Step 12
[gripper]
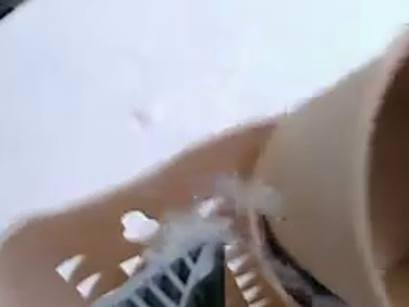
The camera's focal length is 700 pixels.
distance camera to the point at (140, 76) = 35 cm
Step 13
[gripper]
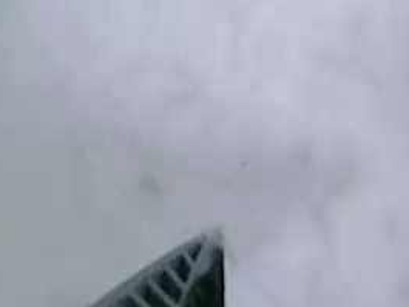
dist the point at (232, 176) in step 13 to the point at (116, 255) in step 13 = 3 cm
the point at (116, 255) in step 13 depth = 16 cm
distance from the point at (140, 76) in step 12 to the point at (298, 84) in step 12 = 8 cm
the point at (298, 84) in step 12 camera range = 34 cm
